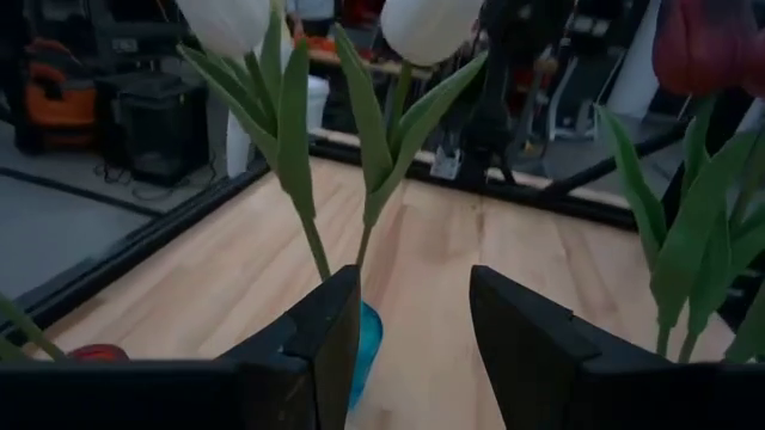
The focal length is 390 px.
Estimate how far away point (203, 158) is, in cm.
254.0
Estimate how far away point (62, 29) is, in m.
2.891
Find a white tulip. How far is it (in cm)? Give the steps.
Pixel: (227, 22)
Edge pixels: (191, 29), (265, 29)
Span in the image = 265 - 191 = 74 px
Actual span ≈ 2.8 cm
Distance = focal length * actual span / span in the image = 390 * 2.8 / 74 = 14.8 cm
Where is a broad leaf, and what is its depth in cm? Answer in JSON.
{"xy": [643, 202], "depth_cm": 18.3}
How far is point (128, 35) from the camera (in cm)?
298.9
